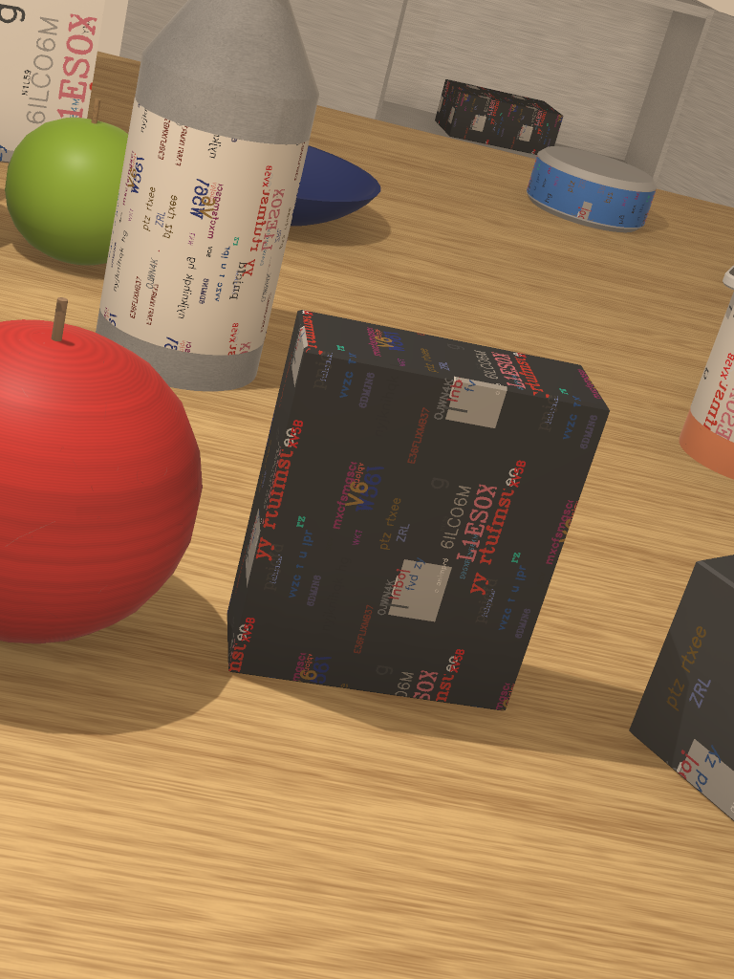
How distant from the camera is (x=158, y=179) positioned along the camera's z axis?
48.1cm

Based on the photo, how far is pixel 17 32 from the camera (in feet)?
2.267

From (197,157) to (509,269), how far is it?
334 millimetres

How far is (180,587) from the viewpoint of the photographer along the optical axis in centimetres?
38.7

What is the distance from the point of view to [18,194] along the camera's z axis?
1.891 feet

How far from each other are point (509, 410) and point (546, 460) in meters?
0.017

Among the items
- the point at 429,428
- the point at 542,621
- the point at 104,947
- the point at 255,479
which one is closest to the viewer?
the point at 104,947

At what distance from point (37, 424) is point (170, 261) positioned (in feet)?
0.650

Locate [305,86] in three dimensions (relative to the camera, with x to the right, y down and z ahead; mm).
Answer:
(-22, -142, 481)

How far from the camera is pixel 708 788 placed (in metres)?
0.355

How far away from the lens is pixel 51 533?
0.304 metres

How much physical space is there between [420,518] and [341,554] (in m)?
0.022

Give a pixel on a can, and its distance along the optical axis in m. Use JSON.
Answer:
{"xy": [591, 189], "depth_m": 0.908}

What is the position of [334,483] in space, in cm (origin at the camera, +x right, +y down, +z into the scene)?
(-0.8, -0.2, 33.3)

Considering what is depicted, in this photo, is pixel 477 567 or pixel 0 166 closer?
pixel 477 567

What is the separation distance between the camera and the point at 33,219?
576 mm

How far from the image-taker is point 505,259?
793 mm

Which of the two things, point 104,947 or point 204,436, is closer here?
point 104,947
